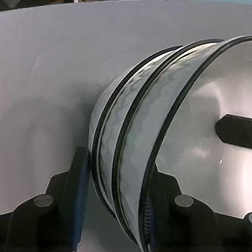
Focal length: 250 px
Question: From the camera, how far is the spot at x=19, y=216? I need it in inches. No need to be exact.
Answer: 3 inches

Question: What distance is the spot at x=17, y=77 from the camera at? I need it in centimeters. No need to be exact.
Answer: 14 centimeters

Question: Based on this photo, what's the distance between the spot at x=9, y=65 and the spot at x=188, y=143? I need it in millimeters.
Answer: 124 millimeters

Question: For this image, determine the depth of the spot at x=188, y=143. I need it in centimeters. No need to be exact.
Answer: 16 centimeters

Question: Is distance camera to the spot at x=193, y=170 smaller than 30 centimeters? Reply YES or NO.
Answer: YES

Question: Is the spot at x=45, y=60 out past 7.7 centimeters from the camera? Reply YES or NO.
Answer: YES

